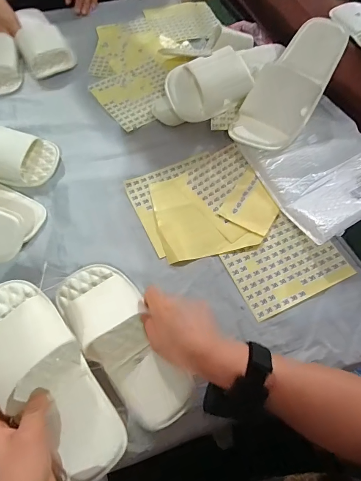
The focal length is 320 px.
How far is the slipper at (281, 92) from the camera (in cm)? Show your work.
Edge pixels: (324, 18), (256, 148)
Actual size across the view ≈ 25.8 cm
Size in the image = √((324 - 256)² + (148 - 18)²) = 147 px
Distance from the camera = focal length × actual size / size in the image = 320 × 25.8 / 147 = 56.2 cm
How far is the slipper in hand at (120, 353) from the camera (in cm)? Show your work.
Edge pixels: (79, 269), (173, 422)
Actual size across the view ≈ 23.1 cm
Size in the image = √((173 - 79)² + (422 - 269)²) = 180 px
Distance from the camera = focal length × actual size / size in the image = 320 × 23.1 / 180 = 41.1 cm
